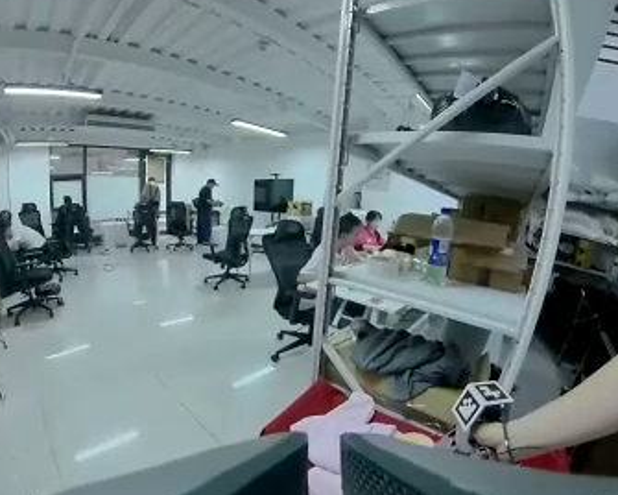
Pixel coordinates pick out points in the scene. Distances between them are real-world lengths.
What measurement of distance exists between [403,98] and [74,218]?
7361 mm

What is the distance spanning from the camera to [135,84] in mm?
3963

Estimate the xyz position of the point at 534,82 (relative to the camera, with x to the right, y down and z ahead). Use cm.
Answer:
(104.1, -83.6, 101.2)

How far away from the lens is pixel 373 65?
3.413 metres

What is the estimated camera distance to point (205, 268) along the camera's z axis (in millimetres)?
5302

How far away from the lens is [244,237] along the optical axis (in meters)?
4.231

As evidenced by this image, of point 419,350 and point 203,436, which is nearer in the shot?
point 419,350

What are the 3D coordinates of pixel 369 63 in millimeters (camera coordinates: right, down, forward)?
(759, -2457, 3365)

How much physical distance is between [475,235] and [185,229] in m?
6.755

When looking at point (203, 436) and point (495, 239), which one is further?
point (203, 436)

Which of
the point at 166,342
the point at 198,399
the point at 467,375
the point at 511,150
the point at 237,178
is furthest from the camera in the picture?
the point at 237,178

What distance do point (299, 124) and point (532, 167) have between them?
557.5cm

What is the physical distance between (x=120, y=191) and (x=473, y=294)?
782.8cm

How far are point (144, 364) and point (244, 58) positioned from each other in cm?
383.4

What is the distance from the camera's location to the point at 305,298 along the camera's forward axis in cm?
219.3

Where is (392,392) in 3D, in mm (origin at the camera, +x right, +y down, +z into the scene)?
(277, 483, 821)

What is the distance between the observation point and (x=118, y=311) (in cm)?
322.4

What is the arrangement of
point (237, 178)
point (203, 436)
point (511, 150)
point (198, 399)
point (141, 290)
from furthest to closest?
point (237, 178) > point (141, 290) > point (198, 399) > point (203, 436) > point (511, 150)

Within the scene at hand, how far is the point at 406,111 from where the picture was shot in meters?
4.575

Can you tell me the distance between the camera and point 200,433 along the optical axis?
1556mm

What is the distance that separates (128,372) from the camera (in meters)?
2.083

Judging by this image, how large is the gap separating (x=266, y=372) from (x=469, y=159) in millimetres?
2239

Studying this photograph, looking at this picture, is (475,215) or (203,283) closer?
(475,215)
